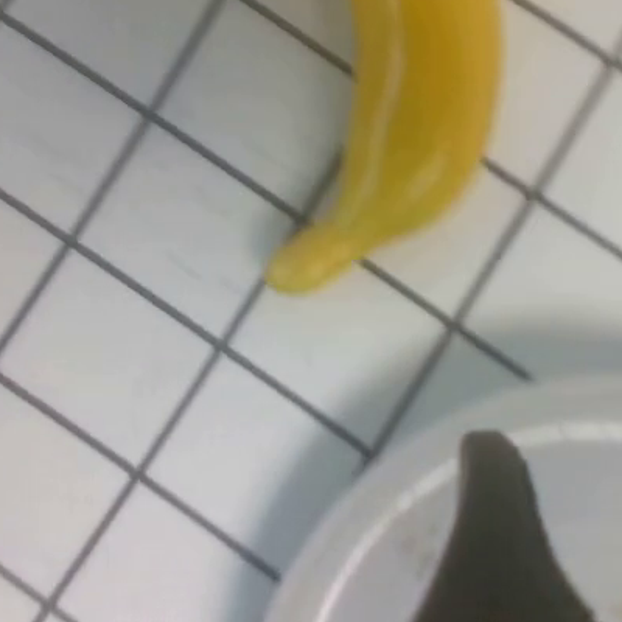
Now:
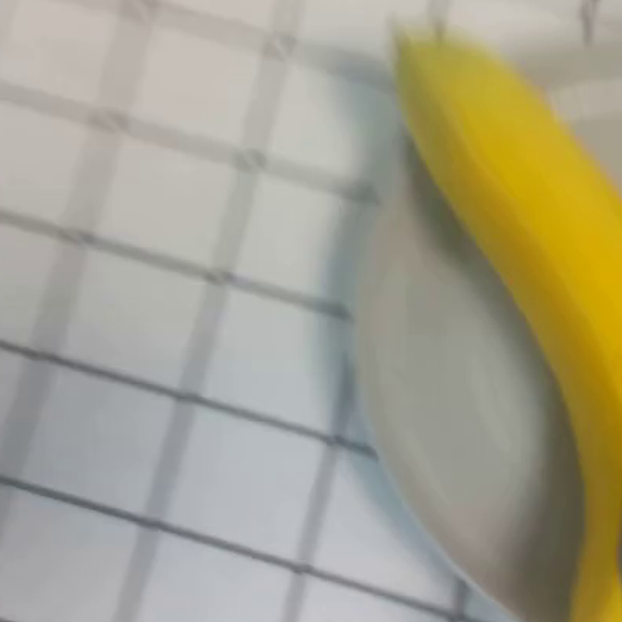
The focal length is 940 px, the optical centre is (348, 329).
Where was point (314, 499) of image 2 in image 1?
out of view
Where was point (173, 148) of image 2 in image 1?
[132, 303]
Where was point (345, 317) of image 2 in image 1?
[271, 566]
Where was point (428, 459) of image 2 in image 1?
out of view
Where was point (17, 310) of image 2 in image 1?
out of view
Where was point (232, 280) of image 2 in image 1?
[156, 480]
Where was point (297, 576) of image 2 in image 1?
out of view
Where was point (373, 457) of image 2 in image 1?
out of view
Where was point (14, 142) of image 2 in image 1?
out of view
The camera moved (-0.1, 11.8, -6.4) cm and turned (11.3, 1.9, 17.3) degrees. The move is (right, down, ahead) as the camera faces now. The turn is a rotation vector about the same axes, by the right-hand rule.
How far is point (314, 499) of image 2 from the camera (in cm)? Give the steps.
Match in image 1: out of view, so can't triangulate
Depth by eye ≈ 28.9 cm
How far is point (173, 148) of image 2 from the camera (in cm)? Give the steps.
Match in image 1: (132, 303)
Lens distortion: small
With the camera's turn undone = (132, 303) rotated by (-11.3, -1.9, -17.3) degrees = (125, 560)
Parallax in y = 560 - 148 = 412 px
Pixels from centre = 560 - 329 = 231 px
Depth = (focal length * move down - pixels from centre * move ahead) / parallax = (940 * 11.8 - 231 * (-6.4)) / 412 = (11092 - (-1478.4)) / 412 = 12570.4 / 412 = 30.5 cm
